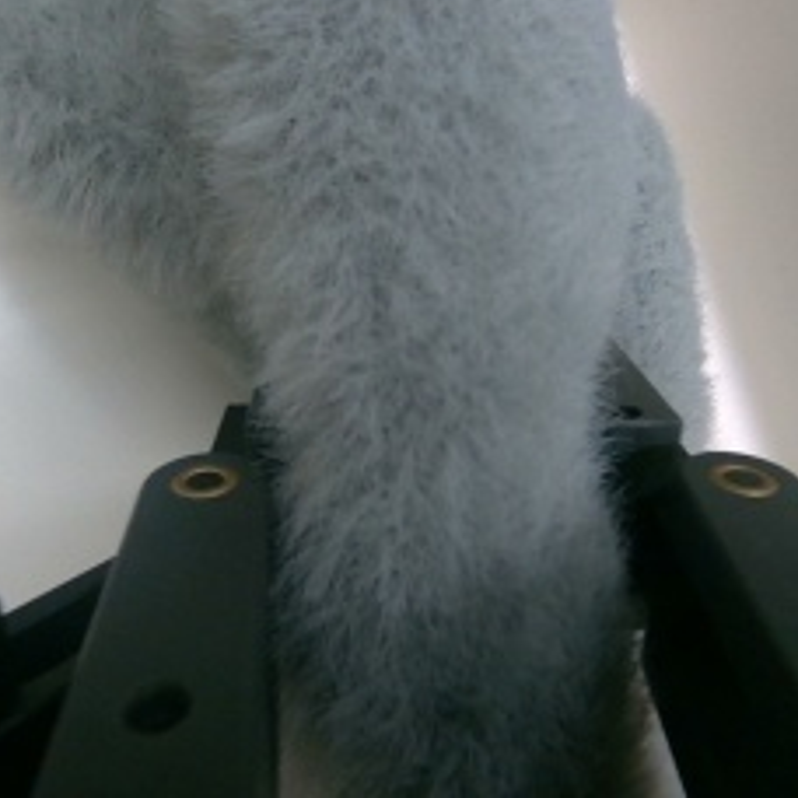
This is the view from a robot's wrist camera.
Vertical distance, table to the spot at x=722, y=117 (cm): 0.0
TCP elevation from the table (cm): 5.2
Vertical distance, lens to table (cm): 15.5
